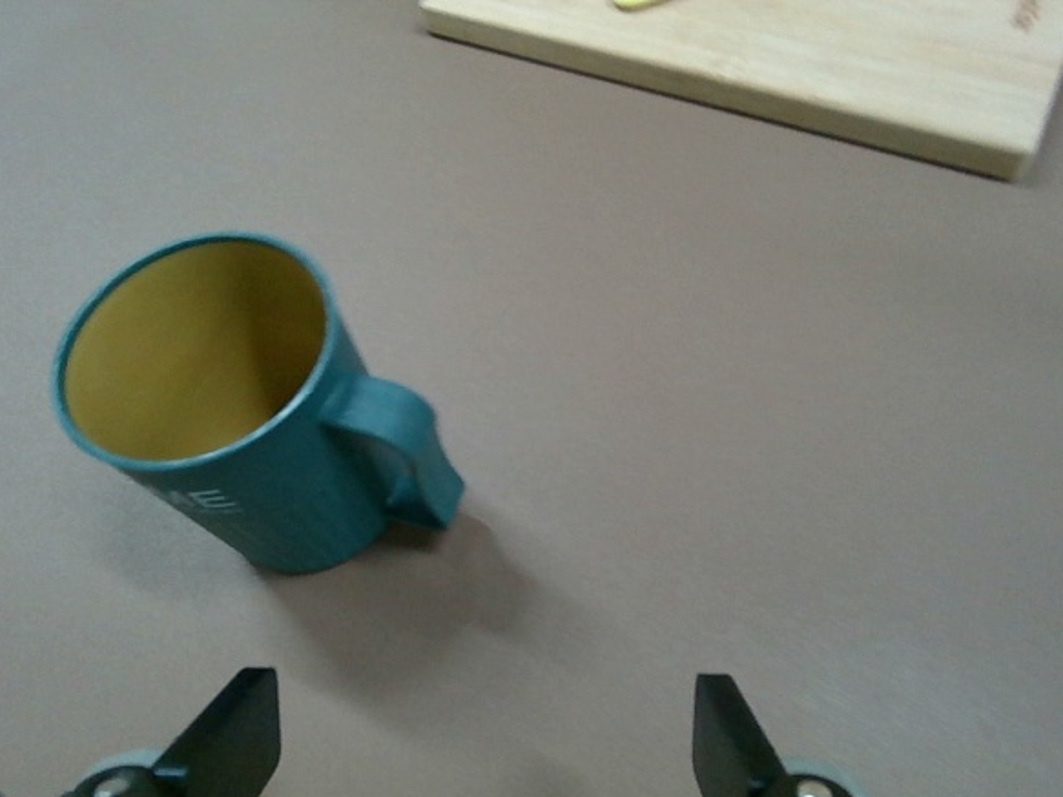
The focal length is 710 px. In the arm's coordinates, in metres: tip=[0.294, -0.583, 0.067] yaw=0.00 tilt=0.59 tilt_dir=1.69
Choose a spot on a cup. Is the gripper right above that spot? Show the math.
Cup: pixel (219, 420)
Spot straight below the gripper: (522, 745)
Offset right in the picture ≈ -0.108 m
Offset up in the picture ≈ 0.111 m
Picture right, in the arm's axes = (cos(yaw), sin(yaw)) = (cos(0.00), sin(0.00)) = (1.000, 0.000)
Picture up, in the arm's axes = (-sin(yaw), cos(yaw)) = (0.000, 1.000)
Move = offset right · picture right + offset up · picture up = -0.108 · (1.000, 0.000) + 0.111 · (0.000, 1.000) = (-0.108, 0.111) m
Target = tip + move = (0.294, -0.583) + (-0.108, 0.111) = (0.186, -0.472) m
Length of the move = √((-0.108)² + 0.111²) = 0.155 m
Lined up (within 0.02 m)? 0.155 ≥ 0.02, so no
